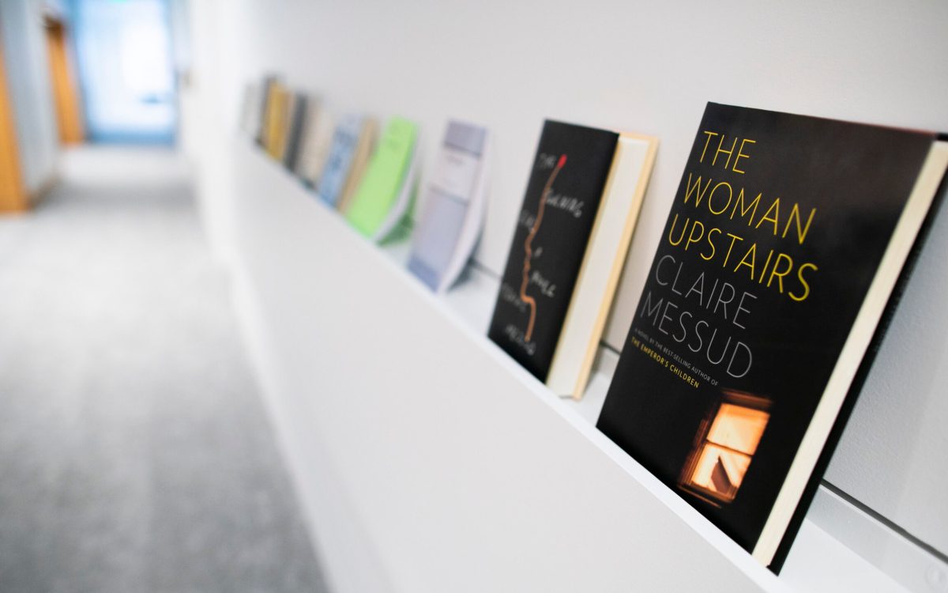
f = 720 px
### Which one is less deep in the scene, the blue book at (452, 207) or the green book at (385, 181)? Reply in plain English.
It's the blue book.

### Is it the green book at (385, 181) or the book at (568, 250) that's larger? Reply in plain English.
The book is bigger.

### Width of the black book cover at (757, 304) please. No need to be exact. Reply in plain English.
Best guess: 15 centimeters.

